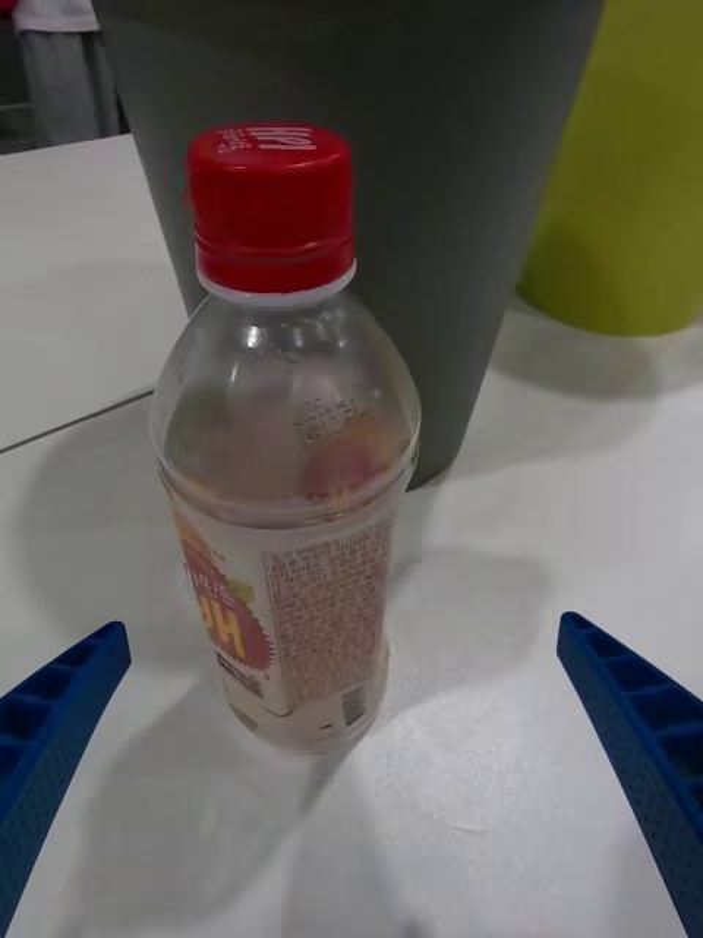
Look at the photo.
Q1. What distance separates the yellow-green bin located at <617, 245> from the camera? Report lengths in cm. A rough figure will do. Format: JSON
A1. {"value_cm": 40}

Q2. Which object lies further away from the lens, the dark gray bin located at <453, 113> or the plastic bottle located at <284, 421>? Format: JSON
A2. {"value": "dark gray bin"}

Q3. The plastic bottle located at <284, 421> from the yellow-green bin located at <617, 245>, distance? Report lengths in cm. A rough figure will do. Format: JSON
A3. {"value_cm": 38}

